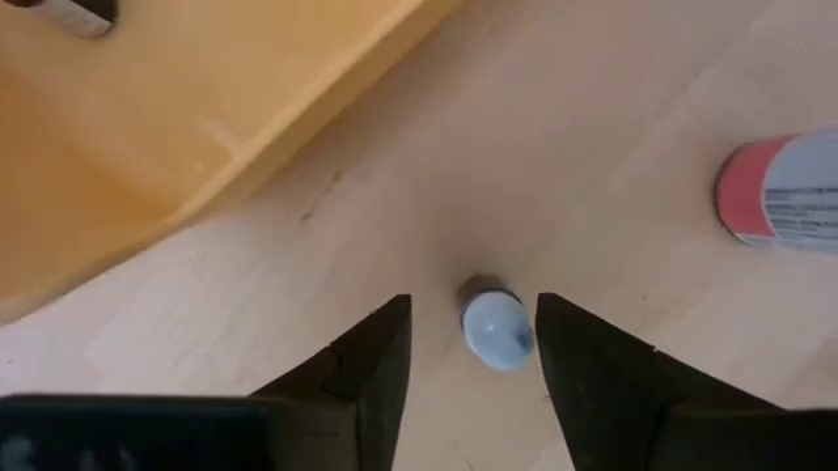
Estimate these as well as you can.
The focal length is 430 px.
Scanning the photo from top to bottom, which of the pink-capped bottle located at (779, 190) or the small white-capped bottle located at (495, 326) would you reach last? the small white-capped bottle
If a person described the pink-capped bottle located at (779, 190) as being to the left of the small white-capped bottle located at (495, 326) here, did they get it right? no
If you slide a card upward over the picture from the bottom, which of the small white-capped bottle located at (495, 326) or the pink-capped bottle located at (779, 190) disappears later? the pink-capped bottle
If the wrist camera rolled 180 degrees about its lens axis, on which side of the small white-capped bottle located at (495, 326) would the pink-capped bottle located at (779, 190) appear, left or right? left
